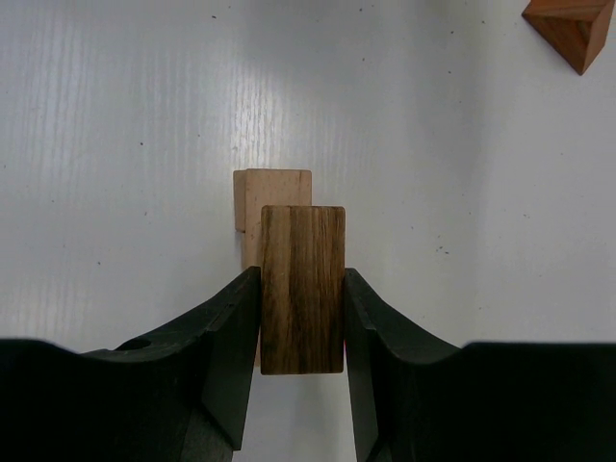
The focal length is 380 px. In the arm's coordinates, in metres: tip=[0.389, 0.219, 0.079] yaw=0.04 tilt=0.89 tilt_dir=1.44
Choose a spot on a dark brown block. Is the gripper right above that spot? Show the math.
Dark brown block: pixel (302, 238)
Where the gripper would land: (301, 276)
Offset right in the image ≈ -0.002 m
Offset up in the image ≈ 0.016 m
Image right, in the arm's axes = (cos(yaw), sin(yaw)) = (cos(0.04), sin(0.04)) = (0.999, 0.040)
Image up, in the arm's axes = (-sin(yaw), cos(yaw)) = (-0.040, 0.999)
Move = offset right × image right + offset up × image up = -0.002 × (0.999, 0.040) + 0.016 × (-0.040, 0.999) = (-0.003, 0.016) m
Target = tip + move = (0.389, 0.219) + (-0.003, 0.016) = (0.386, 0.235) m
Distance to move = √((-0.003)² + 0.016²) = 0.016 m
Lined up (within 0.02 m)? 0.016 < 0.02, so yes
